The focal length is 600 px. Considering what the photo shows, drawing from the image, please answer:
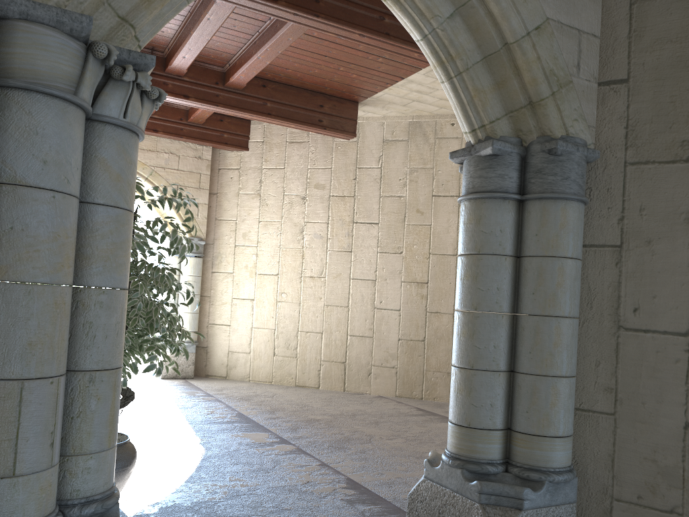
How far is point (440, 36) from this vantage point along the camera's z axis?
2.29m

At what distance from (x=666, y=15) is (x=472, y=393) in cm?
170

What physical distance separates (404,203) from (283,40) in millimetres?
2730

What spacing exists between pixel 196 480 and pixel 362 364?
3.88m

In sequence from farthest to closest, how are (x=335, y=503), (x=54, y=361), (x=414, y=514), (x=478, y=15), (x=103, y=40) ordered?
(x=335, y=503), (x=414, y=514), (x=478, y=15), (x=103, y=40), (x=54, y=361)

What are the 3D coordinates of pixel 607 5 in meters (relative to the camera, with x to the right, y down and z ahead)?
(1.11, -1.18, 2.51)

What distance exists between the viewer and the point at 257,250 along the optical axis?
757 cm

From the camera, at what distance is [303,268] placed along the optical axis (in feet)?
24.2

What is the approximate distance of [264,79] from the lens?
619cm

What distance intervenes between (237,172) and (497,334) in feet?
19.4

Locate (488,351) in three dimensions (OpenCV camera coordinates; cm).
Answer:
(57, 26, 237)

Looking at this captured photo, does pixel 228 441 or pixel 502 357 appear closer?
pixel 502 357

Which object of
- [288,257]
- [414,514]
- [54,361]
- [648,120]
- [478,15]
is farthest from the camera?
[288,257]

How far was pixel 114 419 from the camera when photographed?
1.73 m

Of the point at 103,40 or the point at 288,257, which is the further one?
the point at 288,257

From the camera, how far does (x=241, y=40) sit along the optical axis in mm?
5291

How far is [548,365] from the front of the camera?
90.9 inches

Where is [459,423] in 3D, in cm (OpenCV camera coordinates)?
(46, 55, 242)

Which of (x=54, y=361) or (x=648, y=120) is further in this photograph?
(x=648, y=120)

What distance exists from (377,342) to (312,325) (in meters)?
0.84

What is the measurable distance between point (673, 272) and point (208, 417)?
393 centimetres

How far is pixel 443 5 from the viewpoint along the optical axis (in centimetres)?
226

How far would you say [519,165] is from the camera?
2.41 m
